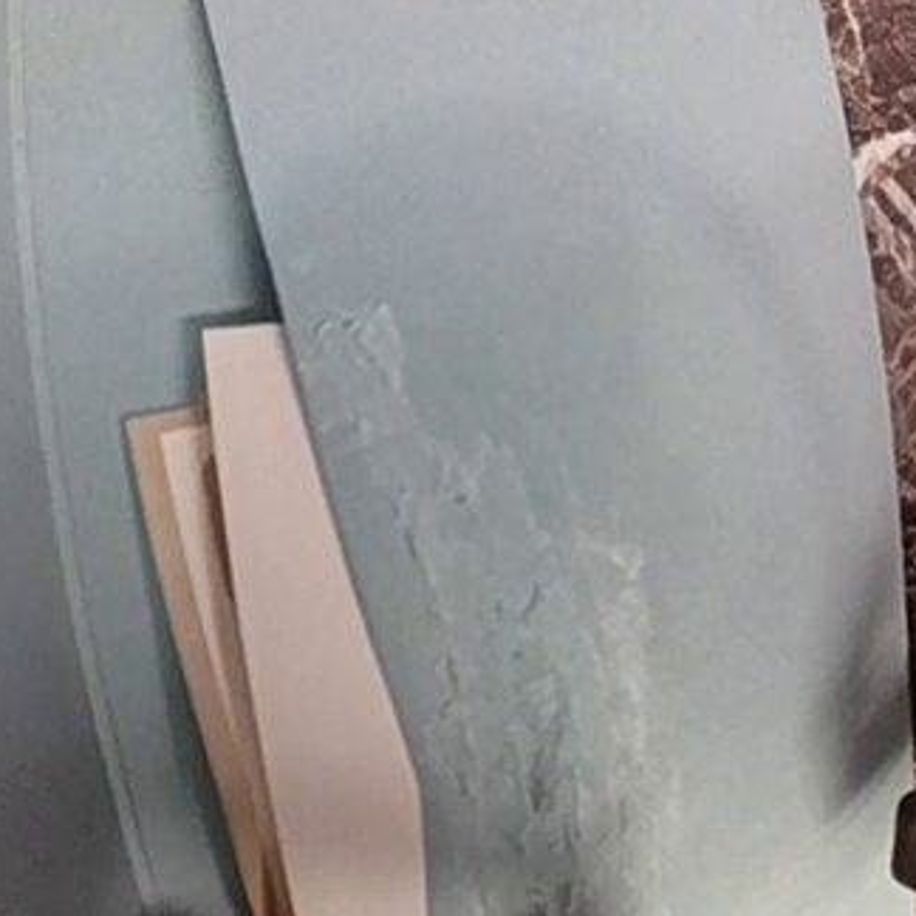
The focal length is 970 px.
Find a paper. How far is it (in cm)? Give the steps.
Pixel: (340, 773)
Edge pixels: (266, 760), (400, 734)
Apparent span = sqrt((400 - 266)^2 + (760 - 734)^2) = 136 px
Real span: about 1.4 cm
Depth = focal length * real span / apparent span = 970 * 1.4 / 136 = 10.0 cm
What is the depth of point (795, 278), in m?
0.12
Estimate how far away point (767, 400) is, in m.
0.12
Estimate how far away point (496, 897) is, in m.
0.10
